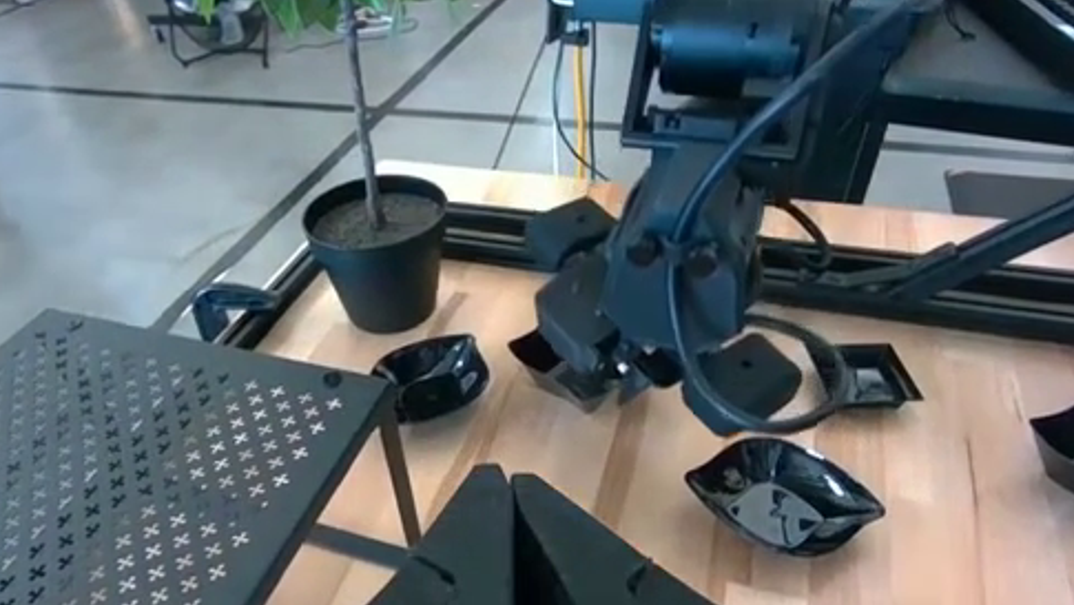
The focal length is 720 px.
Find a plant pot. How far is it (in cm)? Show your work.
Pixel: (379, 262)
Edges: (313, 253), (439, 253)
Span in pixels = 439 - 313 = 126 px
Actual span ≈ 10.1 cm
Distance = focal length * actual span / span in pixels = 720 * 10.1 / 126 = 57.7 cm
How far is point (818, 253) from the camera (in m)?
0.61
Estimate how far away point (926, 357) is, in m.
0.54
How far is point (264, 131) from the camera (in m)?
3.04
